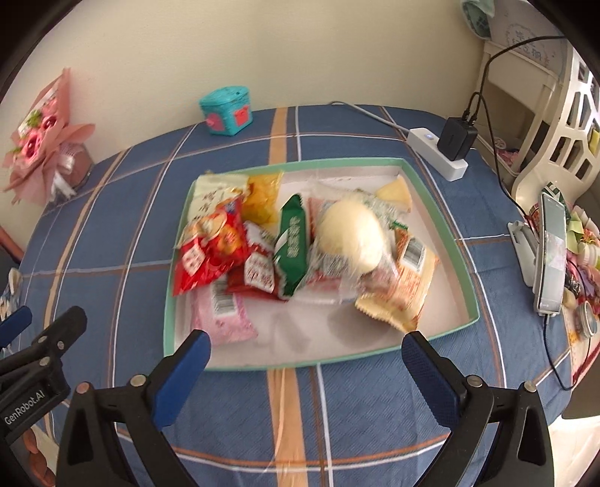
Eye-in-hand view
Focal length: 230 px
How long is the green packet, measured along its longest visible side in centimeters?
=> ~9 cm
Of the two, the teal tin and the green packet, which is closest to the camera?
=> the green packet
open gripper how much for the green packet in centimeters?
=> ~3 cm
